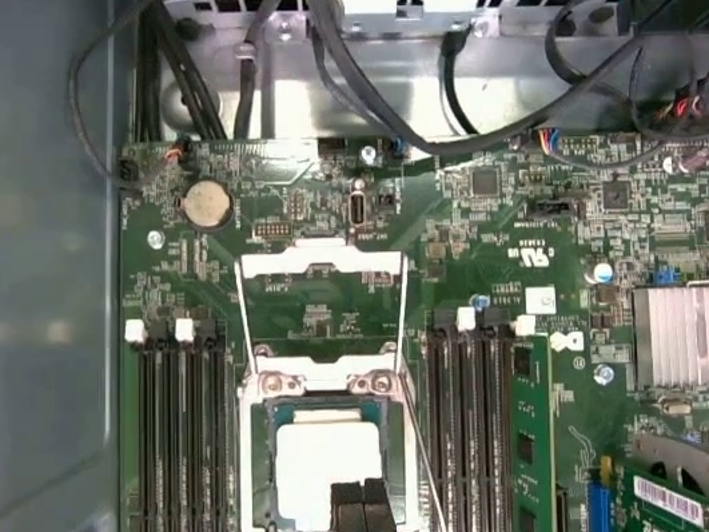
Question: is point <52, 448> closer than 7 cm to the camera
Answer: no

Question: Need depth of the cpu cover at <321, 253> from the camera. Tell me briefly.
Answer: Estimated at 23.2 cm.

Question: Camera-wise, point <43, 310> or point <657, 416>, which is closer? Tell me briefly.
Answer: The closer one is point <43, 310>.

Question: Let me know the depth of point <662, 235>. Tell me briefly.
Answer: Point <662, 235> sits about 24.1 cm away.

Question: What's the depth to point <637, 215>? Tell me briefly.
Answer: It's roughly 24.1 cm from the lens.

